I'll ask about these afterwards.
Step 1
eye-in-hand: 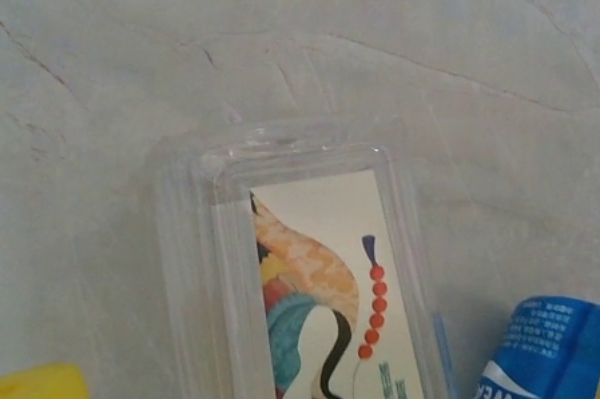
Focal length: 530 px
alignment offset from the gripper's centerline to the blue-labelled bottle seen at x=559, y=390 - 5.5 cm to the right and 3.1 cm down
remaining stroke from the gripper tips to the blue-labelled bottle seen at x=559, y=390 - 2.8 cm
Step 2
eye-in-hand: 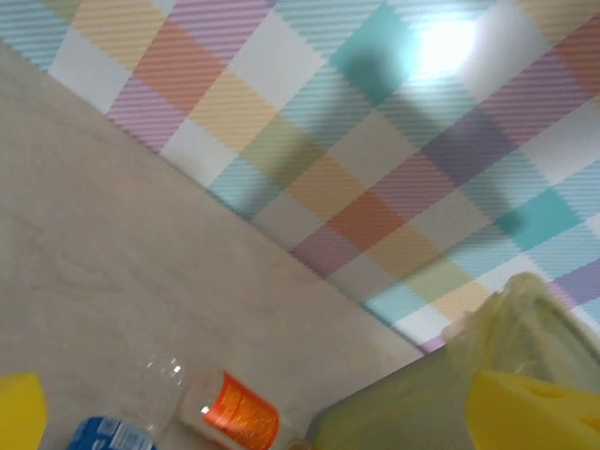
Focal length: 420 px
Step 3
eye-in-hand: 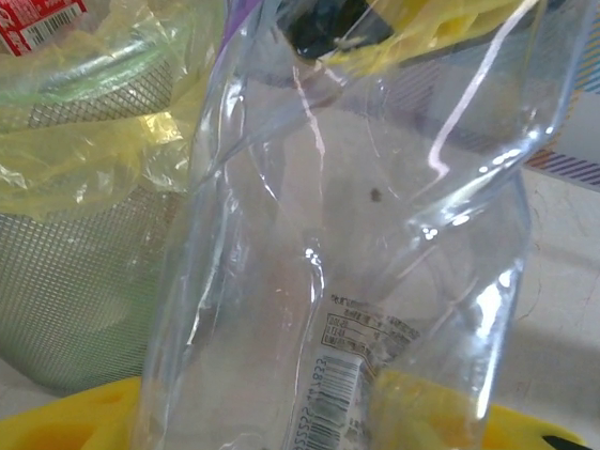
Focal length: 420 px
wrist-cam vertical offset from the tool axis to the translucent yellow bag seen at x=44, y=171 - 2.0 cm up
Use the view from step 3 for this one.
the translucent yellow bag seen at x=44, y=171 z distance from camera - 17.4 cm
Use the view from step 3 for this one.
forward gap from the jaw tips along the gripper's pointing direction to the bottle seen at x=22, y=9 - 17.0 cm
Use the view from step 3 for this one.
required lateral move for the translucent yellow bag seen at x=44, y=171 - Left
